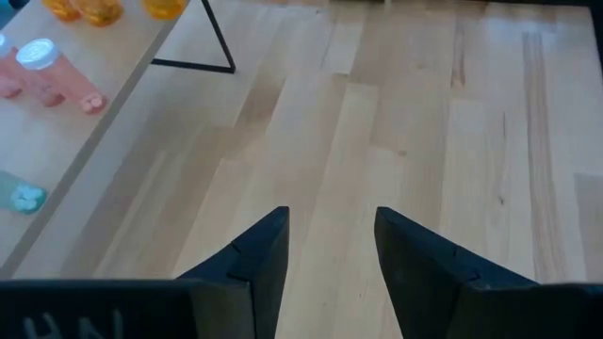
Input: Which direction and how far sideways to align the fingertips with the white cap at <39, 55>? (in inches) Format: JSON Count left as positive.
Output: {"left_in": 8.0}
Input: Say how the jaws should travel, in their own frame, to arrive at the orange bottle at <99, 18>. (in inches) Format: JSON Use signs: + is left and up and forward.
Output: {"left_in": 9.1, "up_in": 3.9, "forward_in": 10.3}
Input: Where is the white cap at <39, 55> vertically relative to where my hand is pointing, in the wrist camera image? (in inches) Format: JSON Positive means up.
Output: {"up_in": 2.4}
Input: What is the forward (approach-axis) distance from the jaw tips to the white cap at <39, 55>? (in inches) Format: JSON
Output: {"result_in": 5.5}
